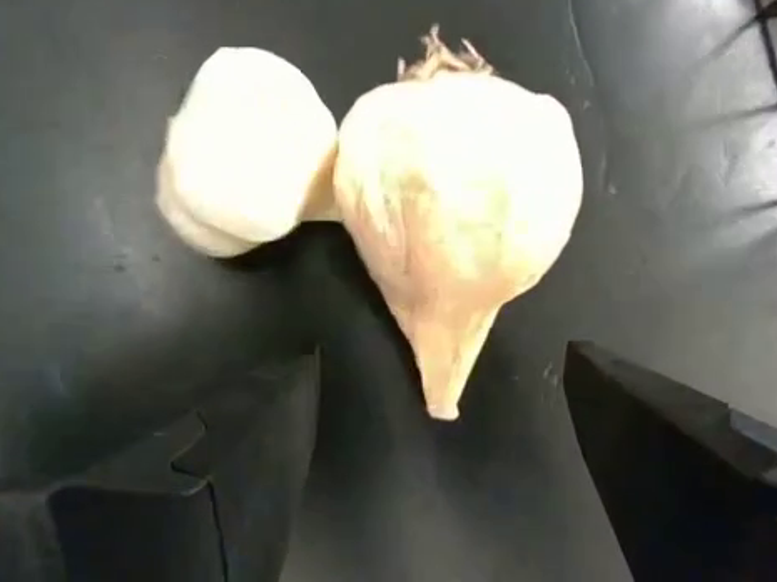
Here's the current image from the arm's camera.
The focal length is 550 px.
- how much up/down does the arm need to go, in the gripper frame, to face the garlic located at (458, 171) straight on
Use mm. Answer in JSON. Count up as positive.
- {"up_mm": 42}
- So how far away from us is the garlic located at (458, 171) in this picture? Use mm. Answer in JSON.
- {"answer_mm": 83}
